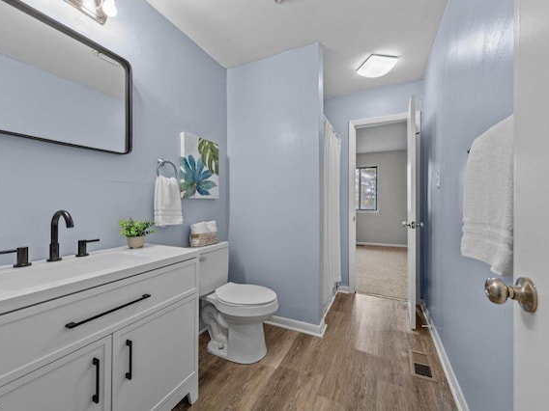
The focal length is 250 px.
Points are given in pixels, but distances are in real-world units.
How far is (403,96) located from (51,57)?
3.03 m

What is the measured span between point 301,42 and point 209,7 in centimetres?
78

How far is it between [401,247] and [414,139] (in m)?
4.45

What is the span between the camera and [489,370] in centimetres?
100

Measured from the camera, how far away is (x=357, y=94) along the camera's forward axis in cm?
296

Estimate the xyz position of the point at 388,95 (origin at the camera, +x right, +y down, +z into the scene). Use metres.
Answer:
(1.30, -1.27, 2.83)

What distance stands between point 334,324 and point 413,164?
1.59 metres

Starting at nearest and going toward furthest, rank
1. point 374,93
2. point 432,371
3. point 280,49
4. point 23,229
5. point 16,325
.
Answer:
point 16,325, point 23,229, point 432,371, point 280,49, point 374,93

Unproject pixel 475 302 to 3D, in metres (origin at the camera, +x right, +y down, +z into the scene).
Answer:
(0.96, 0.46, 1.18)

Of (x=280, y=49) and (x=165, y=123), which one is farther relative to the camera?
(x=280, y=49)

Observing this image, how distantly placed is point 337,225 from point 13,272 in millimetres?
2540

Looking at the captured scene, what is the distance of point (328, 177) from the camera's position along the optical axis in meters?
2.36

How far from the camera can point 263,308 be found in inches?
64.6

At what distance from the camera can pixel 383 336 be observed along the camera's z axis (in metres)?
2.03

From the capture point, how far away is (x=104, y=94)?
140 cm

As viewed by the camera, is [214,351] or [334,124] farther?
[334,124]

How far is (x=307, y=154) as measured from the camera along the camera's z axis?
211 cm

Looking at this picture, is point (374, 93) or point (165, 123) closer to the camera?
point (165, 123)

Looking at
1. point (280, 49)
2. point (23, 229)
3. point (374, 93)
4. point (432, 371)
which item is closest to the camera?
point (23, 229)

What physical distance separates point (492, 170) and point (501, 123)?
6.1 inches

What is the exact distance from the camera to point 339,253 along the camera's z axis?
2871 mm

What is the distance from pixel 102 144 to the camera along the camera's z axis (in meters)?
1.38

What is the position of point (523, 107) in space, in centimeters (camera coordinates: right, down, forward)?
(50, -20, 49)
